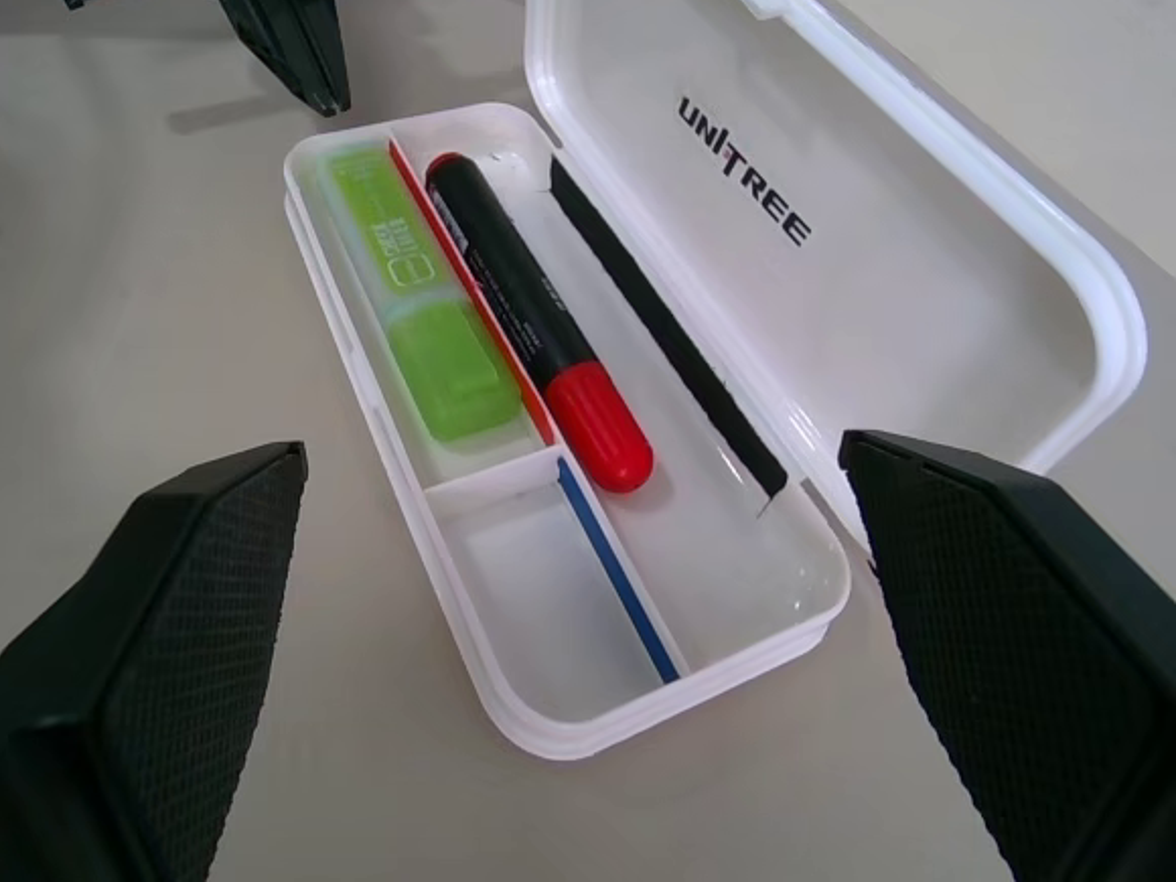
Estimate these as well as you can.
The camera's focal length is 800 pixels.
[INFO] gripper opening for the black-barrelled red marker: 19 mm
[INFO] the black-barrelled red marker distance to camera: 226 mm
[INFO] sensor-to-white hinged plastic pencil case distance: 177 mm
